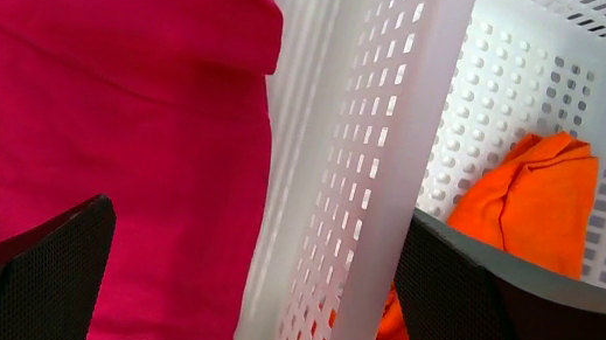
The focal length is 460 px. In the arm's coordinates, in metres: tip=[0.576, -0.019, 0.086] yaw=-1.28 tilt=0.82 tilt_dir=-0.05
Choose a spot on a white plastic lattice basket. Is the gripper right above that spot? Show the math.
White plastic lattice basket: at (450, 34)
Going straight down, the gripper lands at: (204, 178)
Offset right in the picture ≈ 0.043 m
Offset up in the picture ≈ 0.052 m
Picture right, in the arm's axes = (cos(yaw), sin(yaw)) = (cos(-1.28), sin(-1.28)) = (0.287, -0.958)
Picture up, in the arm's axes = (-sin(yaw), cos(yaw)) = (0.958, 0.287)
Move = offset right × picture right + offset up × picture up = 0.043 × (0.287, -0.958) + 0.052 × (0.958, 0.287) = (0.062, -0.026) m
New position = tip + move = (0.576, -0.019) + (0.062, -0.026) = (0.638, -0.045) m
Distance to move = √(0.062² + (-0.026)²) = 0.067 m
Lined up (within 0.02 m)? 0.067 ≥ 0.02, so no
